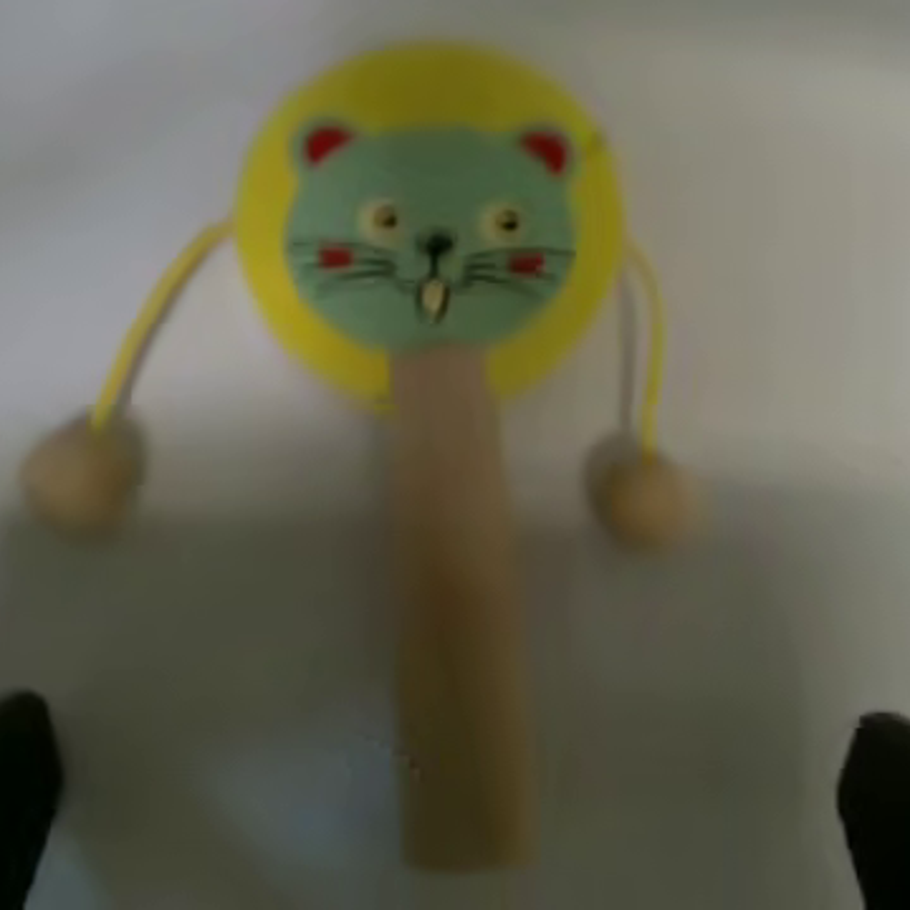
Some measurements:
Centering the claw on the cat-face rattle drum at (433, 281) means moving it 0.1 inches to the left and 1.7 inches up.
The fingertips would come level with the cat-face rattle drum at (433, 281) after a forward move of 1.2 inches.
